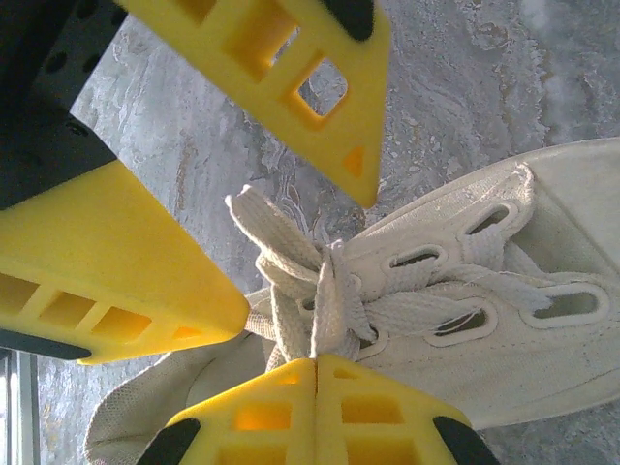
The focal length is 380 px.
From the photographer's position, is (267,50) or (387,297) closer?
(267,50)

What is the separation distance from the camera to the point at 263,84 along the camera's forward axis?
0.060m

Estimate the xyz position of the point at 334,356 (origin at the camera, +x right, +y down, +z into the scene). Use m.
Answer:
(0.006, 0.029, 0.090)

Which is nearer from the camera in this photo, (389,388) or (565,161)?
(389,388)

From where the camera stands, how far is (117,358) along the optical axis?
9.2cm

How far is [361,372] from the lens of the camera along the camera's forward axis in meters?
0.081

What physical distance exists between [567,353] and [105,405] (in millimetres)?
159

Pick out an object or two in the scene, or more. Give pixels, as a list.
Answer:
- laces [329, 292]

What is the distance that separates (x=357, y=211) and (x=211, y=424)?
0.171 metres

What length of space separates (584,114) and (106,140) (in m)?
0.414

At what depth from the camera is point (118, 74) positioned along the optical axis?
0.438 metres

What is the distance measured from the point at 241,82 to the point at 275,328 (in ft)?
0.247

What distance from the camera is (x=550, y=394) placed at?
0.375ft

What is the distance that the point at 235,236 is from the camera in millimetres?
262

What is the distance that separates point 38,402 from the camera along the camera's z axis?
0.306 metres

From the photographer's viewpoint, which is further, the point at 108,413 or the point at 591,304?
the point at 108,413

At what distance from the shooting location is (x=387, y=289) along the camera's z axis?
12.7cm

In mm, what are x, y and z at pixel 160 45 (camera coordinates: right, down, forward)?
(-166, -206, 412)
